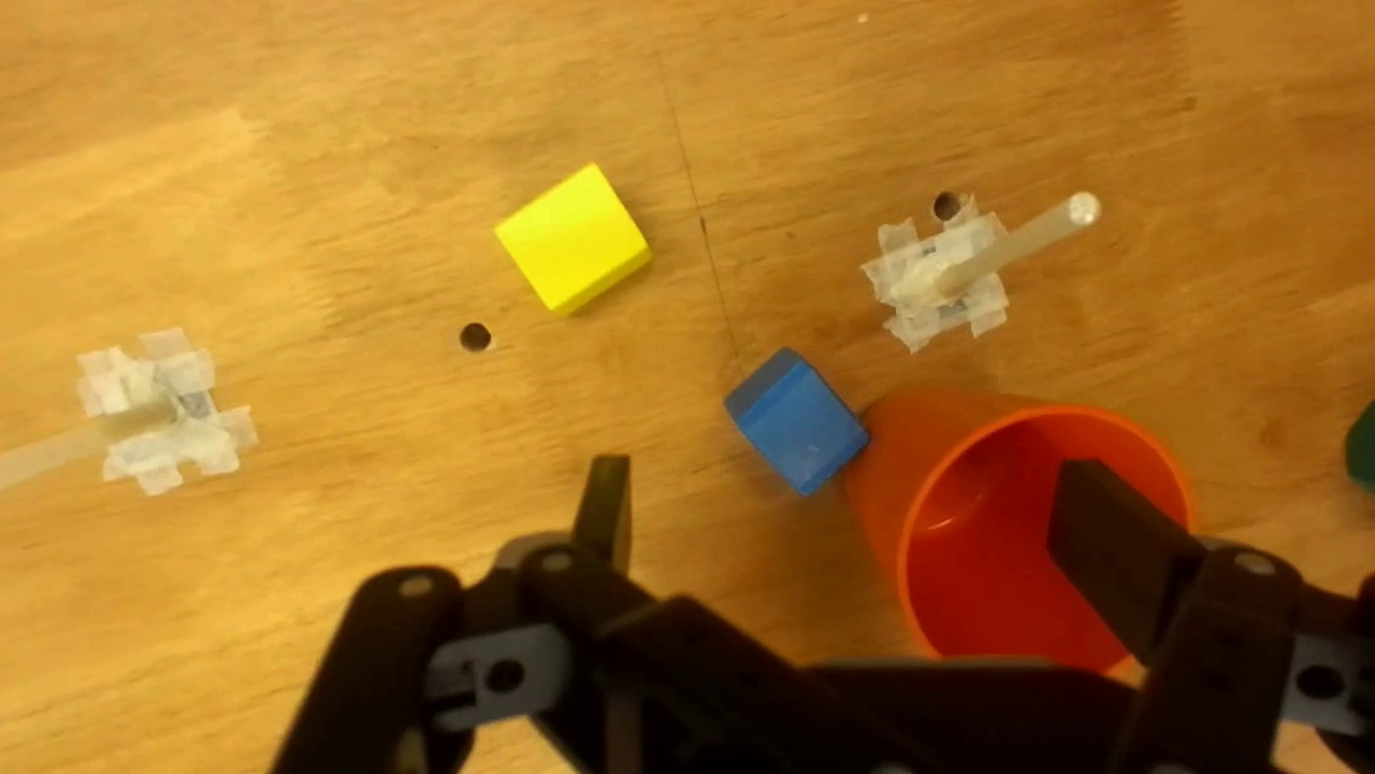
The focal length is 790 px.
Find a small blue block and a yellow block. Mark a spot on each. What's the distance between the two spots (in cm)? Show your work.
Small blue block: pixel (795, 420), depth ≈ 23.7 cm
Yellow block: pixel (575, 243), depth ≈ 22.1 cm
Gap in the image plane ≈ 8.1 cm
Depth gap = 23.7 − 22.1 = 1.6 cm
Distance = √(gap in the image plane² + depth gap²) = √(8.1² + 1.6²) = 8.3 cm
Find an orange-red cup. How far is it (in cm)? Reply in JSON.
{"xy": [1000, 458], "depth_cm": 27.2}
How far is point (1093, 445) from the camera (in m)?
0.210
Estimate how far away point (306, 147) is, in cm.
23.7
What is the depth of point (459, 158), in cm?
24.1
